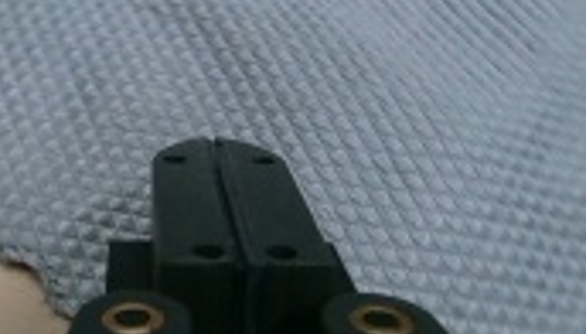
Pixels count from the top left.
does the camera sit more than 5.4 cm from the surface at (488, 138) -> Yes.
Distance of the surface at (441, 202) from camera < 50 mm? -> No.
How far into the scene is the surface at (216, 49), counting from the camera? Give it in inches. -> 4.7 in.
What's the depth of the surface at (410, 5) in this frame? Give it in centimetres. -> 14.5 cm.
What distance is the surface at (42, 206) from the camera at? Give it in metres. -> 0.094 m.
